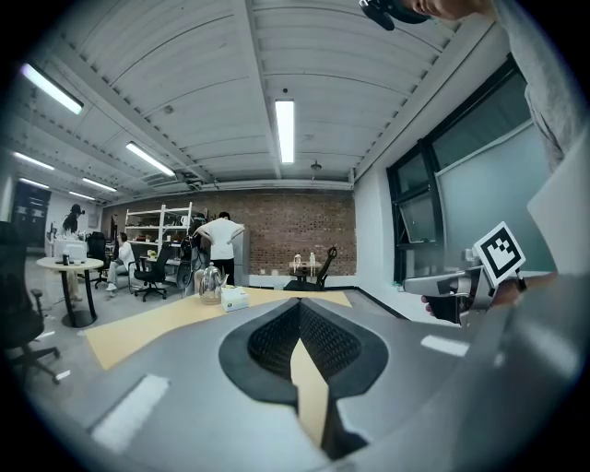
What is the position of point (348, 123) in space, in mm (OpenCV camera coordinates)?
(783, -1610, 1658)

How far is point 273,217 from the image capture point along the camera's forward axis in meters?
3.316

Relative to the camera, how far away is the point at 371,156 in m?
2.188

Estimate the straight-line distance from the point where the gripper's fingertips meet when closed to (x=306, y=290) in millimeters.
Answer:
1891

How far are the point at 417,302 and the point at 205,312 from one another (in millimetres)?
2183

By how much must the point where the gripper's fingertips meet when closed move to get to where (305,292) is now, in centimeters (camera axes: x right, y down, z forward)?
(6.7, 38.9, 86.6)

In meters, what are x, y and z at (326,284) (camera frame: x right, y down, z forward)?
(0.748, 1.236, 3.168)

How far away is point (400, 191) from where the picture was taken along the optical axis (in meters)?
2.162

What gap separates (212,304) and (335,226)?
10.076 feet

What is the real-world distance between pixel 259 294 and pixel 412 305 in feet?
6.308

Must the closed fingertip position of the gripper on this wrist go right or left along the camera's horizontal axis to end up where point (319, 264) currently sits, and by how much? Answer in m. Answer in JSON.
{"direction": "right", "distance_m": 0.451}

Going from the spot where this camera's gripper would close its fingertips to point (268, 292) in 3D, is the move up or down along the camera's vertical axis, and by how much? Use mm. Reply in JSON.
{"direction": "down", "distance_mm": 382}

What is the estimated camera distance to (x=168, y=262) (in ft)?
8.308

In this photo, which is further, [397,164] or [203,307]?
[397,164]

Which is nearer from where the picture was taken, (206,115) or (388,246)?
(206,115)

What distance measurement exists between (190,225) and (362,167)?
154.15 inches

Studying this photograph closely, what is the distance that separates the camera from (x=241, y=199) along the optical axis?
333.1 cm

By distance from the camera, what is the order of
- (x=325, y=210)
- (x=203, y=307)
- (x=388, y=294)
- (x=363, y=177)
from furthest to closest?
1. (x=325, y=210)
2. (x=363, y=177)
3. (x=388, y=294)
4. (x=203, y=307)

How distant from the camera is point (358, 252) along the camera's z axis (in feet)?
10.410

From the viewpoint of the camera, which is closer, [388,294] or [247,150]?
[388,294]

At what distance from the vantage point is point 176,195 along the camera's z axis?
333.3 cm

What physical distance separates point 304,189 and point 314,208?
55.3 cm

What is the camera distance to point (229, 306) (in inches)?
24.18

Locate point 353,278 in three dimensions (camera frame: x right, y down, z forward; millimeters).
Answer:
(1423, 1134, 3179)

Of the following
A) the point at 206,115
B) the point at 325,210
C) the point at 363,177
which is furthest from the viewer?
the point at 325,210

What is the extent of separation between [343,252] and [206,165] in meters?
3.826

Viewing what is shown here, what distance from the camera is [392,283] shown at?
6.752 ft
